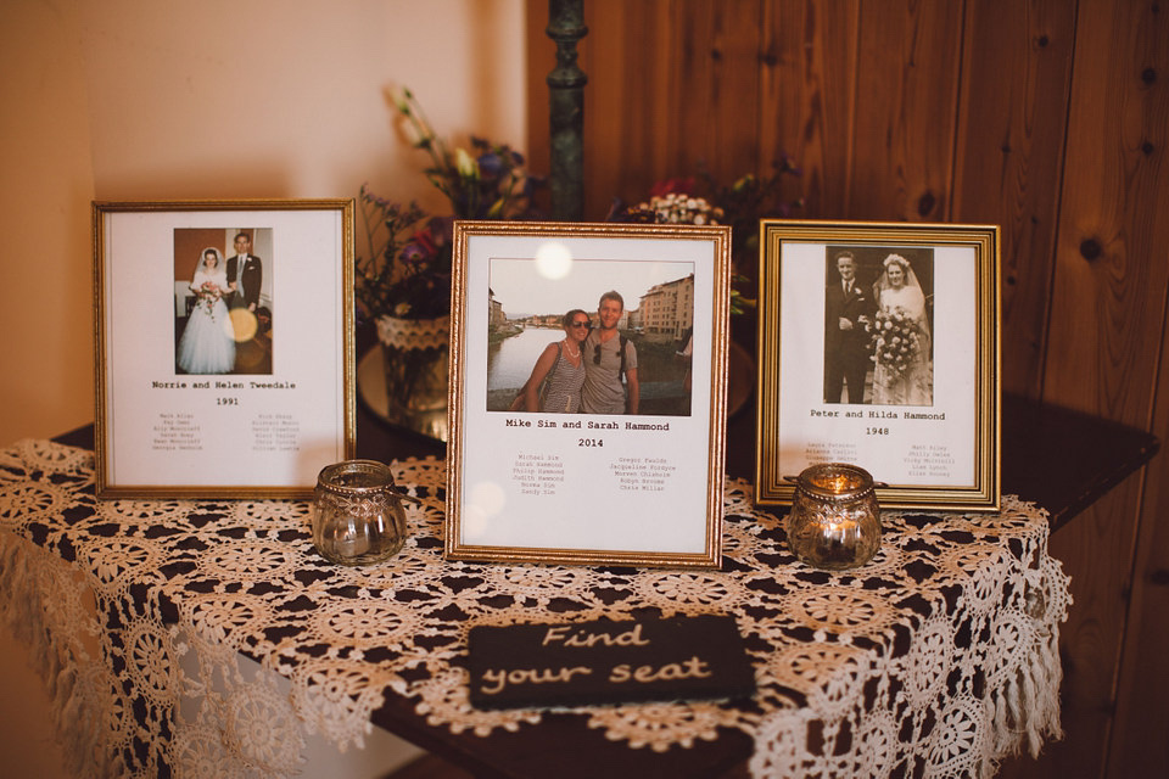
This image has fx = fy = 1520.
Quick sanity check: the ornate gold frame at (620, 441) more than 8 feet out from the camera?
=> no
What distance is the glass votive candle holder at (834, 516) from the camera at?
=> 3.8 feet from the camera.
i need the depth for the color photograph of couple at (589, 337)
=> 3.9 feet.
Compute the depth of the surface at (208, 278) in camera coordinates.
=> Close to 4.1 feet.
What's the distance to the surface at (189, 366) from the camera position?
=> Maybe 4.1 feet.
